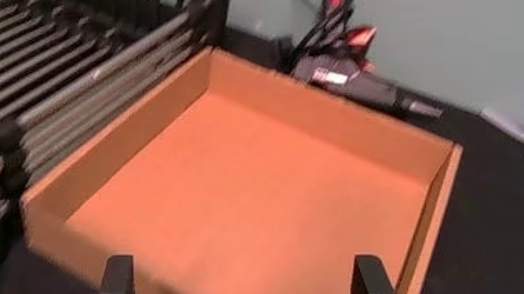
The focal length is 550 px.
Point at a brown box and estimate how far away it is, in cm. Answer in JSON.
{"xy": [242, 182], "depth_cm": 37.2}
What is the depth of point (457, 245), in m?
0.348
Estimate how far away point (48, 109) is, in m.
0.294
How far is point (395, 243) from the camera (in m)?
0.343
